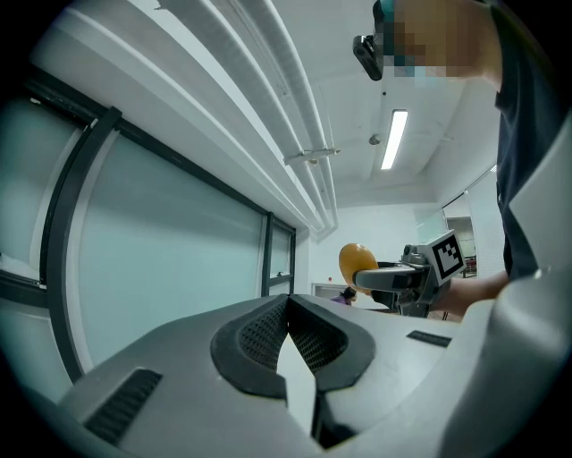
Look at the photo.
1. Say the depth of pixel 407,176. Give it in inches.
Depth: 111.6 inches.
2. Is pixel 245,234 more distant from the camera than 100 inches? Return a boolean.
false
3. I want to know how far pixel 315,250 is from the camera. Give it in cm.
The depth is 314.7 centimeters.
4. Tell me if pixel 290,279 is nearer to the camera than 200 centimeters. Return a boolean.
false
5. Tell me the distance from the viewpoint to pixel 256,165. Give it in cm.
It's roughly 106.4 centimeters from the lens.
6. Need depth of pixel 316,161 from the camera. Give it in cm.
Roughly 116.7 centimeters.
